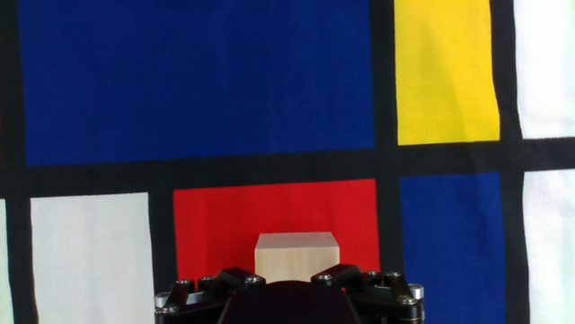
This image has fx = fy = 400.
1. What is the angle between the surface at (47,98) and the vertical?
90°
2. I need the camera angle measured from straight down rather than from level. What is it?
1°
